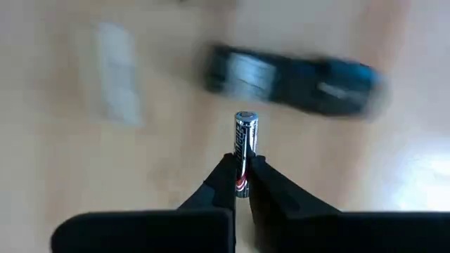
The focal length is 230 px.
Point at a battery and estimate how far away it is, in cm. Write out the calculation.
Pixel: (245, 144)
Endpoints: (244, 198), (247, 112)
Size in pixels = sqrt((247 - 244)^2 + (198 - 112)^2) = 86 px
True size ≈ 3.6 cm
Distance = focal length * true size / size in pixels = 230 * 3.6 / 86 = 9.6 cm
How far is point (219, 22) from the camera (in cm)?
13.7
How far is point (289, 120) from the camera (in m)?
0.151
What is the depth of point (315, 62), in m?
0.143
